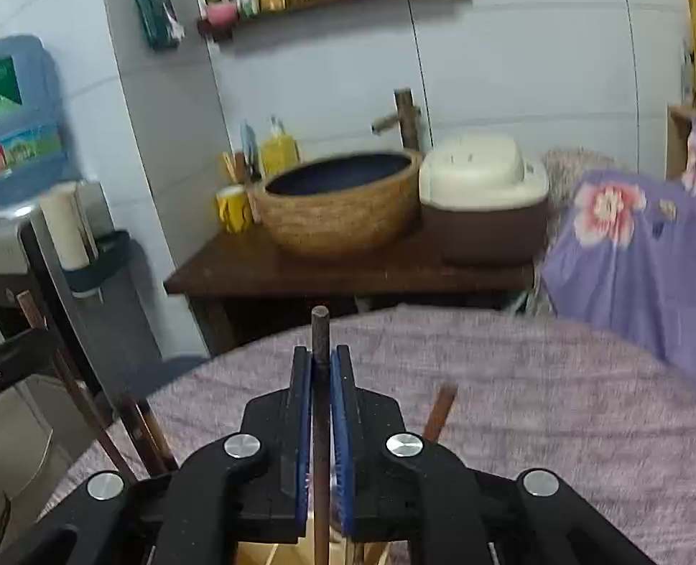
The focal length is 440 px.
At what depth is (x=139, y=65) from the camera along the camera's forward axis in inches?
33.33

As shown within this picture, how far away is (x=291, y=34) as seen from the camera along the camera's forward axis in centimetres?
104.5

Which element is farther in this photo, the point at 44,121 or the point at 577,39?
the point at 577,39

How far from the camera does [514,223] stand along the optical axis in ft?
2.256

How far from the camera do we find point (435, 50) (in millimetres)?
994

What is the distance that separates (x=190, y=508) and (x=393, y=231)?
839 millimetres

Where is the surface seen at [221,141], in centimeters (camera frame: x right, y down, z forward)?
(-36.4, -40.5, 119.4)

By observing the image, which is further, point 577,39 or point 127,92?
point 577,39

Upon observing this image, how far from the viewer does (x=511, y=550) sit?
67 millimetres

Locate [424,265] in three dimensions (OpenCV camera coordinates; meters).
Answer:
(0.141, -0.029, 0.803)

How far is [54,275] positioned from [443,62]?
1057 millimetres

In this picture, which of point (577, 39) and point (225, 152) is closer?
point (577, 39)

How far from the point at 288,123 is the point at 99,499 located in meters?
1.221

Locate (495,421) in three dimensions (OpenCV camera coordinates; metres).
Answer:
(0.164, 0.154, 0.452)

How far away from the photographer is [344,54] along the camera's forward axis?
104.9 cm

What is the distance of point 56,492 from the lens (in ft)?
1.370

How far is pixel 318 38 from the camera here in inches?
40.84

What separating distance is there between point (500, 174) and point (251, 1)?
0.771m

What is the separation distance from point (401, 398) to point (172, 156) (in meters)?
0.815

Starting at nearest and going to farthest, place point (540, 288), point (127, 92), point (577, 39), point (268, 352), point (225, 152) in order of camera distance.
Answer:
point (268, 352), point (540, 288), point (127, 92), point (577, 39), point (225, 152)

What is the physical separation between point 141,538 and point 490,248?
724 mm

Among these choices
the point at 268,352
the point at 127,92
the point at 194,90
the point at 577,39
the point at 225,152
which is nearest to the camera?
the point at 268,352

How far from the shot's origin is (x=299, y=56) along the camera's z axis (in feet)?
3.521
